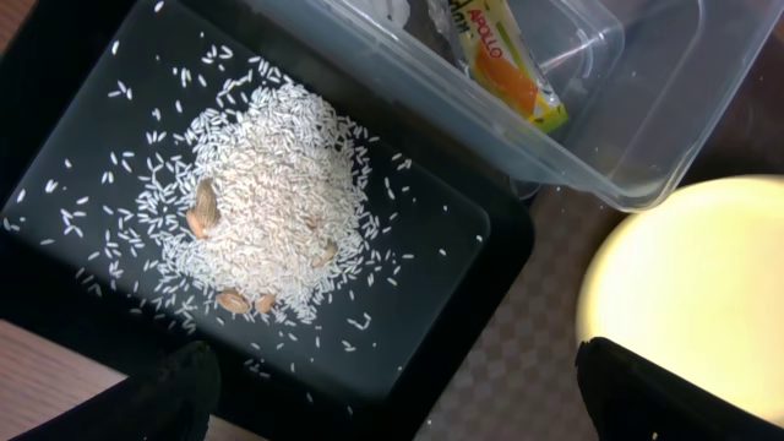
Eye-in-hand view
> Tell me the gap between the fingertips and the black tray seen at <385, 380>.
approx. 186 millimeters
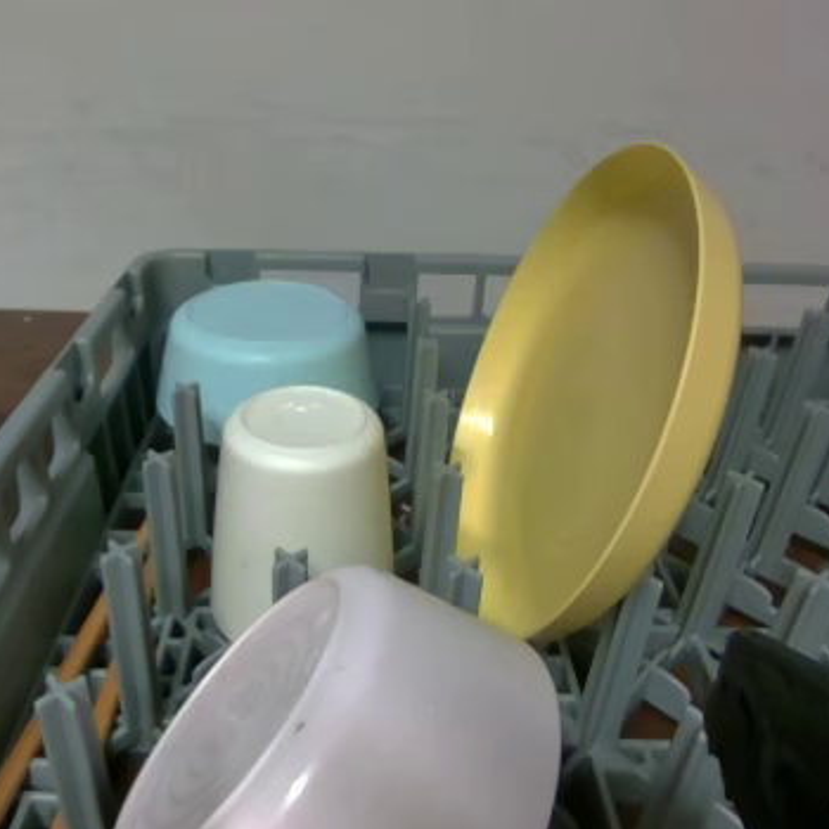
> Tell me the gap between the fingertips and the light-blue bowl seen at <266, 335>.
approx. 282 millimeters
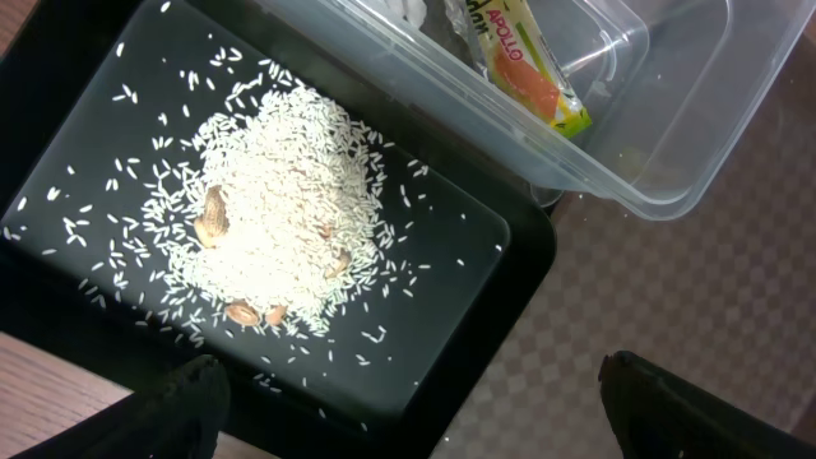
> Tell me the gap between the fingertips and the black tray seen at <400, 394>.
approx. 186 millimeters
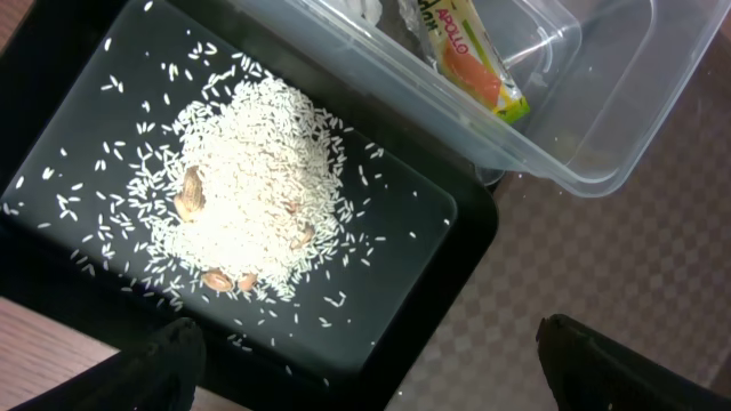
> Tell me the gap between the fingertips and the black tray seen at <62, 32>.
approx. 233 millimeters
